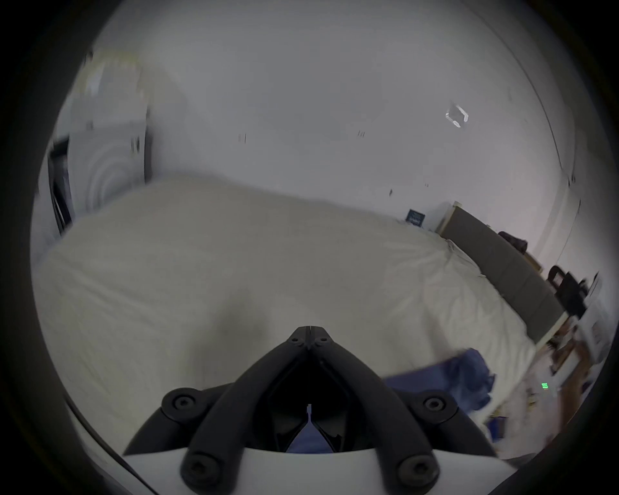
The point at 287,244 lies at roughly 0.54 m from the camera.
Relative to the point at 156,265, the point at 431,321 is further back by 0.12 m.
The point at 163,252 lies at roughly 0.34 m from the camera.
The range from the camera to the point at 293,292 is 0.39 m.
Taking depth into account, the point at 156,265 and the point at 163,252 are 0.05 m apart.
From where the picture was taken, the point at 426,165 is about 1.03 m away.
